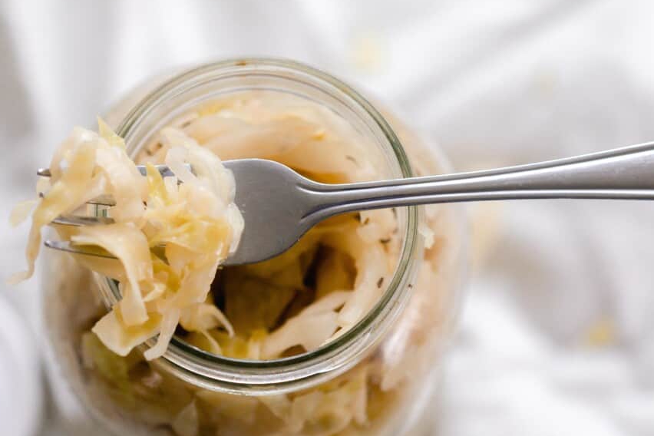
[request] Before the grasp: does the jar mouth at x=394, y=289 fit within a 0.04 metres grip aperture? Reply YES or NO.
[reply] NO
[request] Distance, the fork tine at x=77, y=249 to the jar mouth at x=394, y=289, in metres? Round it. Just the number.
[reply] 0.08
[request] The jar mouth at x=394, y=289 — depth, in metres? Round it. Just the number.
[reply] 0.30
